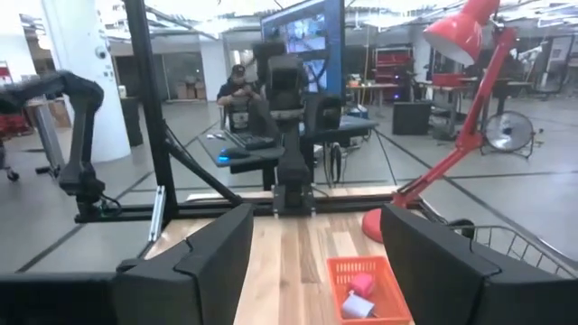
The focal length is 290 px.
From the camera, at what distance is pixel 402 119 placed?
4.723m

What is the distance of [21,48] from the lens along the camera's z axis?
401.2 cm

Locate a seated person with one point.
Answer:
(237, 83)

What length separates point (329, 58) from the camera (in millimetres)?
1152

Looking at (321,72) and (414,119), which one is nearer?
(321,72)

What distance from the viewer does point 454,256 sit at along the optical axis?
0.066 m

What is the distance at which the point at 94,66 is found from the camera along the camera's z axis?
3.562m

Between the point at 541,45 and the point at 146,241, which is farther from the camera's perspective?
the point at 541,45

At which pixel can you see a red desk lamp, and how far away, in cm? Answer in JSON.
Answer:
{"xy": [456, 32], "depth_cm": 58.4}

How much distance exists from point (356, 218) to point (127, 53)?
501.2cm

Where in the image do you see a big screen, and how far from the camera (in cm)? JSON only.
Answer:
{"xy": [302, 32], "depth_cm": 124.1}

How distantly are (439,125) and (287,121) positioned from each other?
16.431ft

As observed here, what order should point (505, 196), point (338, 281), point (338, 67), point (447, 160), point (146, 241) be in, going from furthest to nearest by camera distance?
point (505, 196) > point (338, 67) > point (146, 241) > point (447, 160) > point (338, 281)

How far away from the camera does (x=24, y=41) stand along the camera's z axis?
4.038 meters

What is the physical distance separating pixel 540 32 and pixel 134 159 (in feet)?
19.867

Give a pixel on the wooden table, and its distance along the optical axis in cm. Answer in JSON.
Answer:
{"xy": [284, 257], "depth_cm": 66.1}

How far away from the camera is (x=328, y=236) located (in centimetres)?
73.9

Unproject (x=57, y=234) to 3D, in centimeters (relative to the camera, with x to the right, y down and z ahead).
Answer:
(-194.3, 57.6, 243.0)

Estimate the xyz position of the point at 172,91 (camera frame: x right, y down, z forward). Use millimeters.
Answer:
(-1967, -1226, 4881)

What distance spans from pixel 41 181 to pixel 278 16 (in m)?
3.793

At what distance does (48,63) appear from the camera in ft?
14.120
